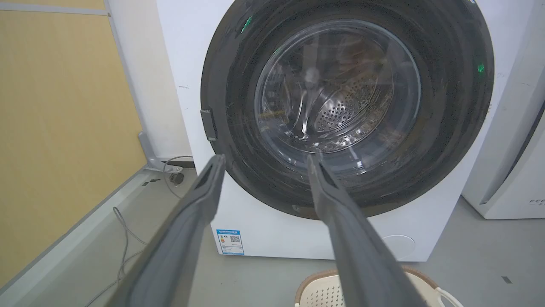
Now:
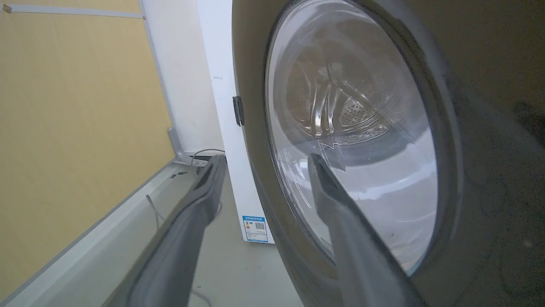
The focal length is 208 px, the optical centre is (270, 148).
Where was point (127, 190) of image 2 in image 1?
[93, 202]
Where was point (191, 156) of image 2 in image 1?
[165, 161]
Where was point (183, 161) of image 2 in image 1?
[156, 167]
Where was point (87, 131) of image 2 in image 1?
[44, 139]
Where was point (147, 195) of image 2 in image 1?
[115, 207]
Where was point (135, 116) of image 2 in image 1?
[100, 121]
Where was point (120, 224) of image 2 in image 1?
[86, 239]
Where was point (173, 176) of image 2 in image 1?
[145, 184]
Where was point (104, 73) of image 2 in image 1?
[63, 76]
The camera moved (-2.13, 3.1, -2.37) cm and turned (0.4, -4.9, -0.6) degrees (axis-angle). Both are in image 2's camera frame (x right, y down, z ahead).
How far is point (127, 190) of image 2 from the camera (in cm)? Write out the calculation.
In image 1: (93, 202)
Lens distortion: too large to triangulate
Estimated depth ~ 87.8 cm
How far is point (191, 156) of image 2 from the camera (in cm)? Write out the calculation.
In image 1: (165, 161)
Lens distortion: small
Corrected for the turn = (165, 161) rotated by (-0.4, 4.9, 0.6) degrees = (186, 161)
Parallax in x = 186 - 191 = -5 px, too small to triangulate
Estimated depth ~ 120.9 cm
